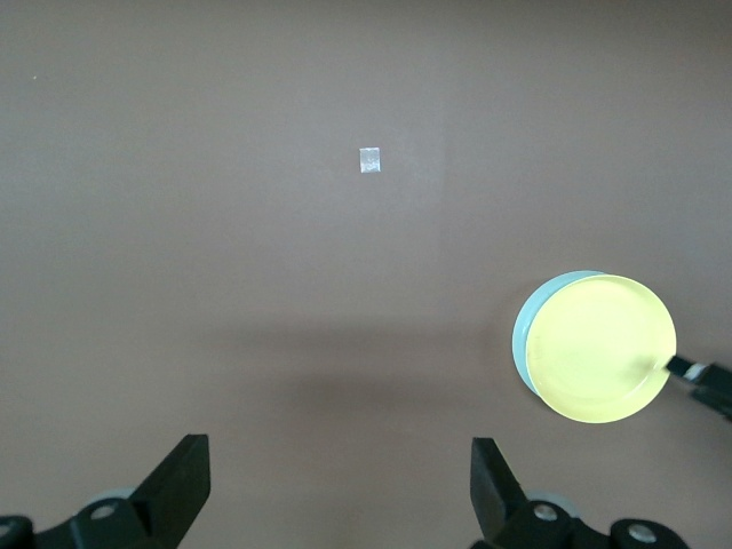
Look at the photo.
> In this picture, how far from the camera is the table at pixel (x=339, y=486) (inches)? A rough figure will do. Just the number. Answer "None" if you can't see it.
23
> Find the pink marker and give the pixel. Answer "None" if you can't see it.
None
> What's the depth of the spot at (x=287, y=47) in this frame (inches)? A rough figure will do. Just the number.
21
> Find a yellow plate and give the pixel. Answer "None" if you can't see it.
(x=601, y=361)
